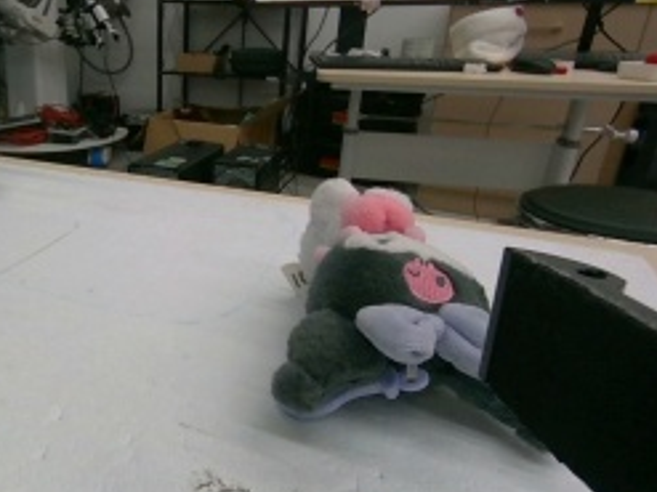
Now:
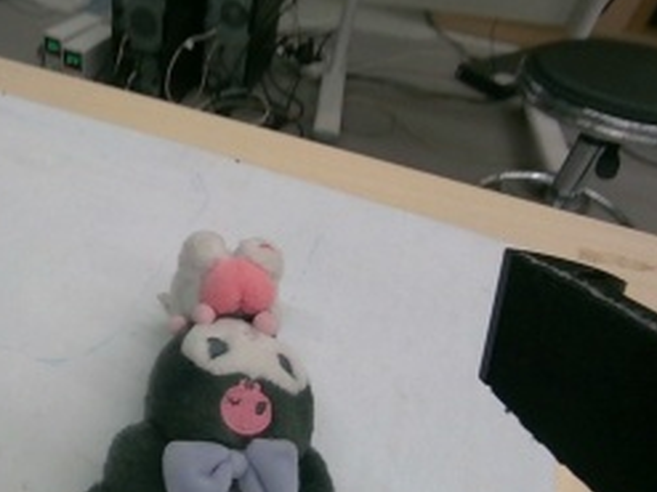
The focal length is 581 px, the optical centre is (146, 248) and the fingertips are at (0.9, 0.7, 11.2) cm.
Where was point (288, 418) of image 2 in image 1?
[469, 295]
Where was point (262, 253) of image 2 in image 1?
[391, 194]
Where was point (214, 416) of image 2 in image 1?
[400, 284]
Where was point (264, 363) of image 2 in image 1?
[431, 250]
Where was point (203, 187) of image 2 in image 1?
[289, 220]
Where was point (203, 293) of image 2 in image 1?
[347, 218]
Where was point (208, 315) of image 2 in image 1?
[358, 231]
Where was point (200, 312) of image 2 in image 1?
[349, 231]
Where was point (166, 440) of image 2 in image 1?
[353, 312]
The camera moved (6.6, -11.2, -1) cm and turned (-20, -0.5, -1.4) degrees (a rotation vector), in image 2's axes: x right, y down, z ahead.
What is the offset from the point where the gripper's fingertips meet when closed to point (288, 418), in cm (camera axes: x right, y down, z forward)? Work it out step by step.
Same point in image 1: (469, 295)
Lens distortion: small
Without the rotation = (469, 295) rotated by (20, 0.5, 1.4) degrees = (487, 96)
Parallax in y = 96 - 418 = -322 px
Pixels from centre = 96 - 248 = -152 px
Depth = (focal length · move down - pixels from centre · move ahead) / parallax = (581 · (-11.2) - (-152) · (-1)) / (-322) = (-6507.2 - 152) / (-322) = -6659.2 / (-322) = 20.7 cm
Right of the camera = (x - centre x) · depth / focal length = (288 - 146) · 20.7 / 581 = 5.1 cm
Down from the camera = (y - centre y) · depth / focal length = (418 - 248) · 20.7 / 581 = 6.1 cm
From the fingertips = (right, down, depth) - fingertips = (5.1, 6.1, 20.7) - (0.9, 0.7, 11.2) = (4.2, 5.4, 9.5) cm
Would the fingertips close on that exact spot? no
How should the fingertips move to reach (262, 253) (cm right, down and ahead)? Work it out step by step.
Same point in image 1: (391, 194)
Lens distortion: small
Without the rotation = (391, 194) rotated by (20, 0.5, 1.4) degrees = (426, -20)
Parallax in y = -20 - 253 = -273 px
Pixels from centre = -20 - 248 = -268 px
Depth = (focal length · move down - pixels from centre · move ahead) / parallax = (581 · (-11.2) - (-268) · (-1)) / (-273) = (-6507.2 - 268) / (-273) = -6775.2 / (-273) = 24.8 cm
Right of the camera = (x - centre x) · depth / focal length = (262 - 146) · 24.8 / 581 = 5.0 cm
Down from the camera = (y - centre y) · depth / focal length = (253 - 248) · 24.8 / 581 = 0.2 cm
From the fingertips = (right, down, depth) - fingertips = (5.0, 0.2, 24.8) - (0.9, 0.7, 11.2) = (4.1, -0.5, 13.6) cm
Would the fingertips close on that exact spot? no
